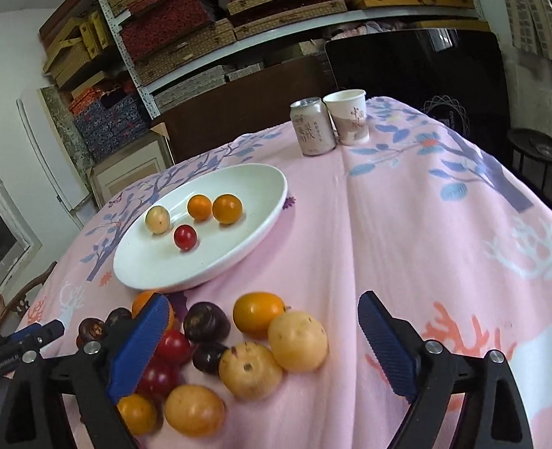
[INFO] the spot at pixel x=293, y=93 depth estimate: 1.040 m
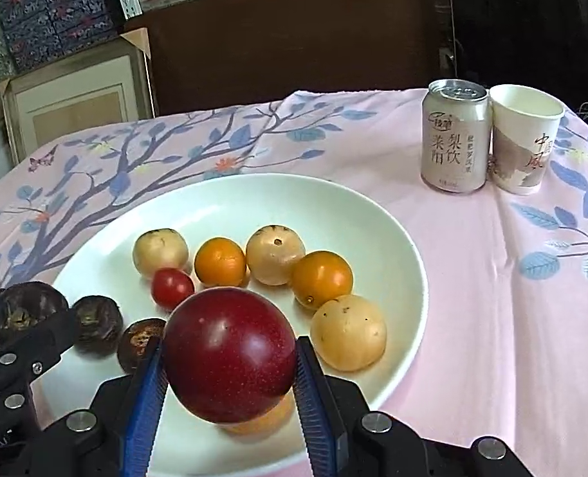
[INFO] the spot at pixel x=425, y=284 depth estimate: 0.219 m
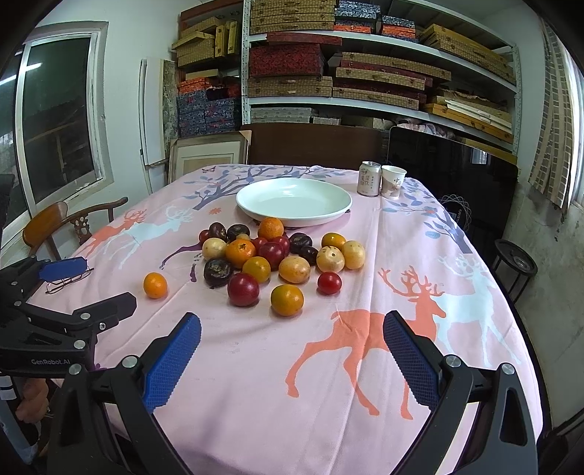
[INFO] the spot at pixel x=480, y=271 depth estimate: 0.301 m
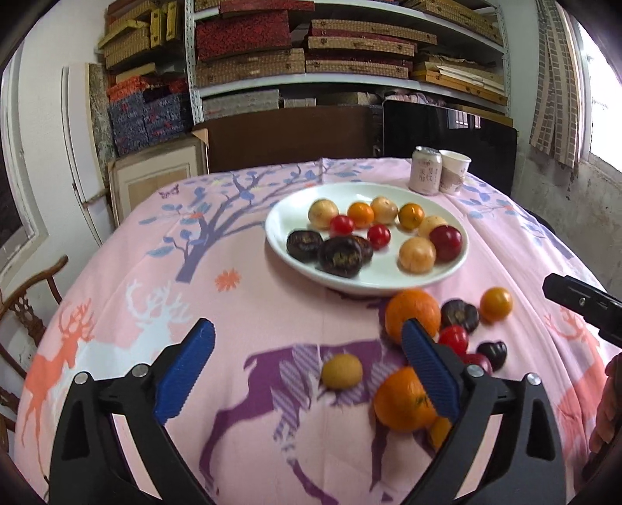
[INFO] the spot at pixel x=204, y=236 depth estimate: 0.333 m
